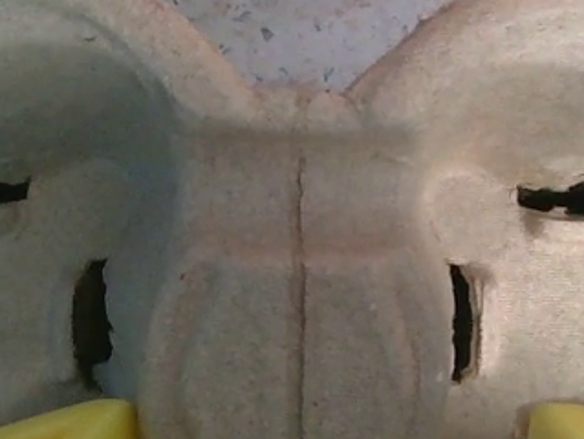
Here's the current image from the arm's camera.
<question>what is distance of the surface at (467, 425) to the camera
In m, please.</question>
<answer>0.125</answer>
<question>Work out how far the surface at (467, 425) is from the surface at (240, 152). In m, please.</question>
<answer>0.070</answer>
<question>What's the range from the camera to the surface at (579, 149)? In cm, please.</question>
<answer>10.9</answer>
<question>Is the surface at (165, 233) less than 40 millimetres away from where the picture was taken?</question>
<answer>No.</answer>
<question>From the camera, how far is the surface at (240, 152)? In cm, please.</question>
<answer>8.5</answer>
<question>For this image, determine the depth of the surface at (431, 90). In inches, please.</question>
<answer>3.3</answer>
